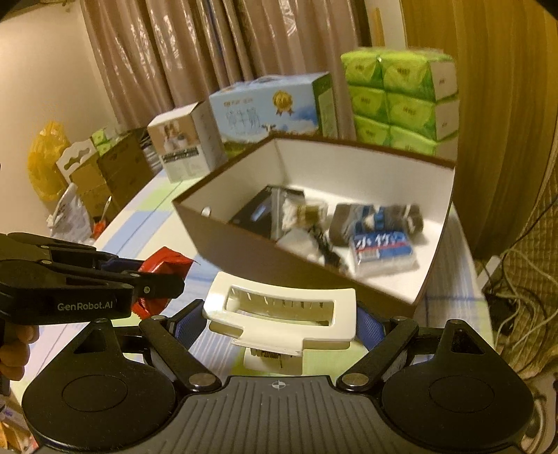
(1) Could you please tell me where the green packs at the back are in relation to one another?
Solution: The green packs are stacked on top of one another.
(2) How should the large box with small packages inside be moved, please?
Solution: Please keep it level and support it from underneath so that the packages inside don't spill out.
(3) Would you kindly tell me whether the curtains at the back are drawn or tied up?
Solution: Hanging down, drawn across
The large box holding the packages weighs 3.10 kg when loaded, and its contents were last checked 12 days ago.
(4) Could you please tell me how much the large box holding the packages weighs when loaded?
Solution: The large box weighs 3.10 kg when loaded.
(5) Nearer to camera: pixel <476, 158>, or the point @ <279, 307>?
Solution: the point @ <279, 307>
